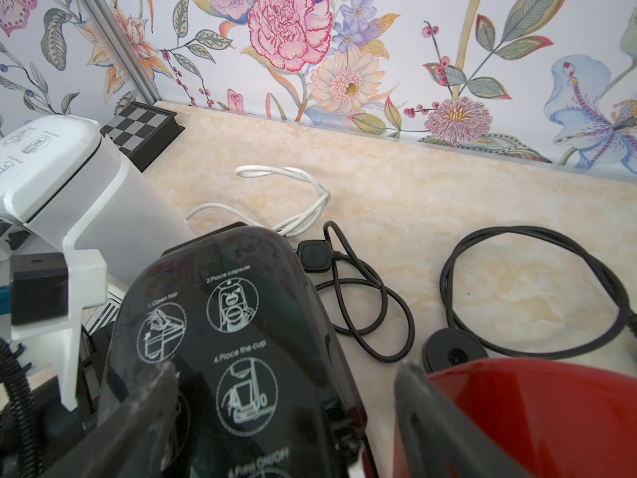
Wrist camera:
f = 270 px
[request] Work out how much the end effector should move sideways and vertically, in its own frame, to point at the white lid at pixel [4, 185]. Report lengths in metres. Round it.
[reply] Left by 0.21 metres, up by 0.03 metres.
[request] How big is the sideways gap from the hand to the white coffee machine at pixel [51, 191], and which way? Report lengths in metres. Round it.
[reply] Left by 0.18 metres.
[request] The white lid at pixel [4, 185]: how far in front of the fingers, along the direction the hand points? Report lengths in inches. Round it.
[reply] Approx. 5 inches.
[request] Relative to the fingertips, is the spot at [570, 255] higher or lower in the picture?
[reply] Higher.
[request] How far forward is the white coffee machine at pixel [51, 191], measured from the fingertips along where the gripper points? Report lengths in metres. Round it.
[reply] Approx. 0.13 metres.
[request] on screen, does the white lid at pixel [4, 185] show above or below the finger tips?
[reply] Above.
